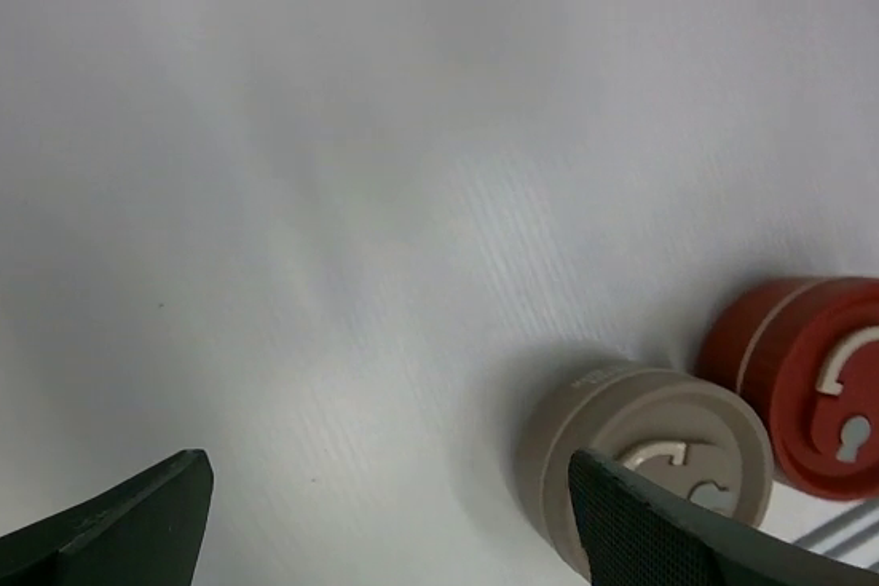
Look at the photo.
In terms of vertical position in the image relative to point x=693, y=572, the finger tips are further up.
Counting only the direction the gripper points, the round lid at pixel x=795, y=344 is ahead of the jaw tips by 13 cm.
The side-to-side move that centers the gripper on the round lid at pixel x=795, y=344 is 20 cm to the right.
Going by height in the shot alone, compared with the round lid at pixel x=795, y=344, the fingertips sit lower.
